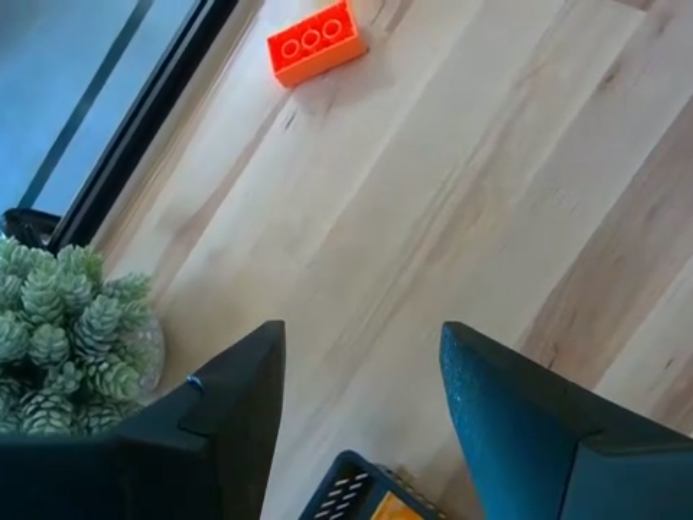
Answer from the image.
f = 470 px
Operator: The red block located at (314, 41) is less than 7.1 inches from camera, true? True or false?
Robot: false
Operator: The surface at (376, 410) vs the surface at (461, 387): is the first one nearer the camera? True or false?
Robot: false
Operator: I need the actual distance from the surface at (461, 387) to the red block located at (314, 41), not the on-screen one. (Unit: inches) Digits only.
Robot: 11.8
